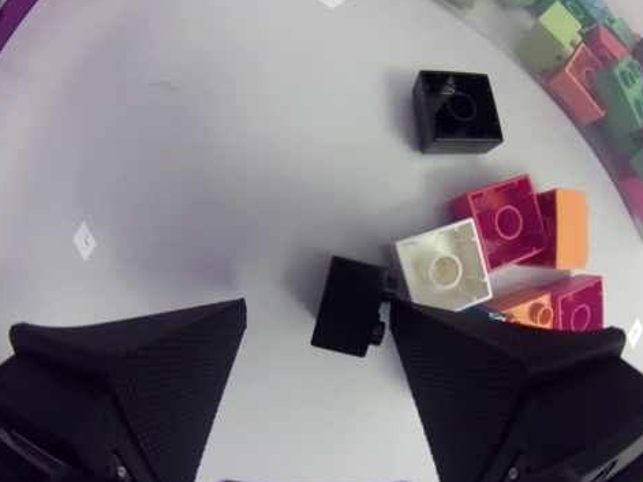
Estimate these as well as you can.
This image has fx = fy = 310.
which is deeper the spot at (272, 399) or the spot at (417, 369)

spot at (272, 399)

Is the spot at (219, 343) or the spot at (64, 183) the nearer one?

spot at (219, 343)

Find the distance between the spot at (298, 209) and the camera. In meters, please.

0.133

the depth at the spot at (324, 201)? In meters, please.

0.132

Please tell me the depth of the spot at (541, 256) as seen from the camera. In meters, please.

0.103

